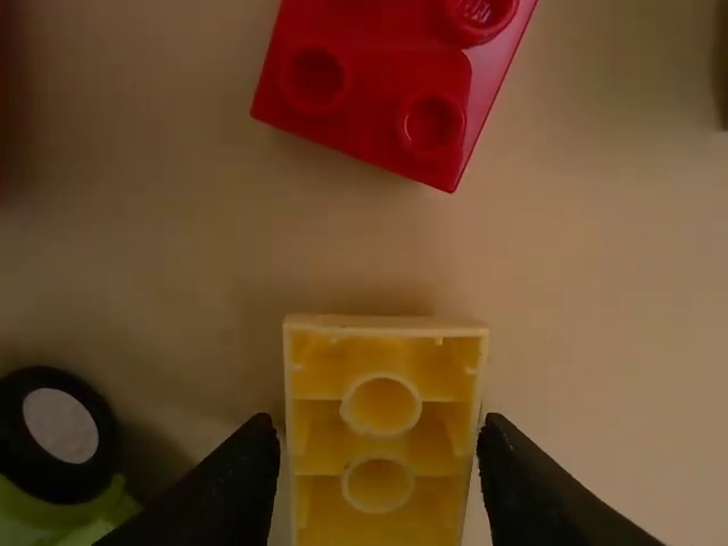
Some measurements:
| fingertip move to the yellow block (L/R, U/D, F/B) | right by 1 mm / up by 9 mm / back by 9 mm |
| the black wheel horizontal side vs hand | left |
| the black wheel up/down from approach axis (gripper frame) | up by 11 mm |
